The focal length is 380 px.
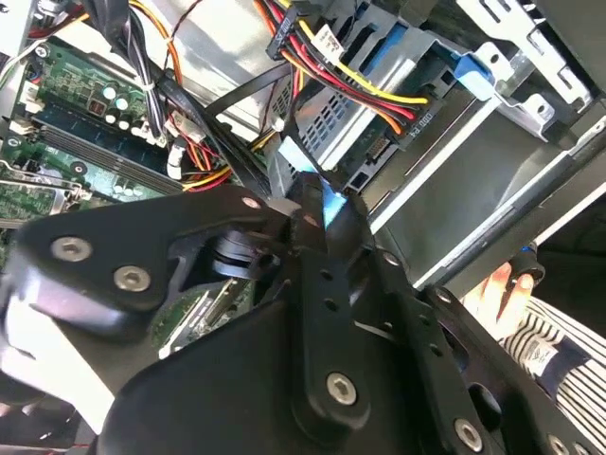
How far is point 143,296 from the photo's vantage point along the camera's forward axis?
0.219ft

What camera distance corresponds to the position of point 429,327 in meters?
0.089

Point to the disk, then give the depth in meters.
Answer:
(400,74), 0.150 meters

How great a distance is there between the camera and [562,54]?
0.436 feet

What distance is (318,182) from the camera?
0.149m

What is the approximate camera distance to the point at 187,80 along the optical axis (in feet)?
0.912

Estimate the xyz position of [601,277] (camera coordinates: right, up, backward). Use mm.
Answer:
(517, -88, -638)

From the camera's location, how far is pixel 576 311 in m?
0.652

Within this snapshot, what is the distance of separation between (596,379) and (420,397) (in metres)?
0.728

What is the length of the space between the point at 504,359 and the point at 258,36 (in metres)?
0.254

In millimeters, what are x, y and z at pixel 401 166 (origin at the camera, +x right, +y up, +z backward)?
(46, 27, -171)

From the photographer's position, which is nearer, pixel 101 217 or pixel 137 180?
pixel 101 217

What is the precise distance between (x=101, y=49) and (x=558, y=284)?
0.782 metres

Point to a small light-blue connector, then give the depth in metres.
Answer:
(300, 156), 0.169 metres

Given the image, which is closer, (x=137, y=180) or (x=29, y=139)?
(x=29, y=139)

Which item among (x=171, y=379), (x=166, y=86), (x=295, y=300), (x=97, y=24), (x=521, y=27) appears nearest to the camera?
(x=171, y=379)

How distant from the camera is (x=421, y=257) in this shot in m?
0.232

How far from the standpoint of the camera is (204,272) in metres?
0.102
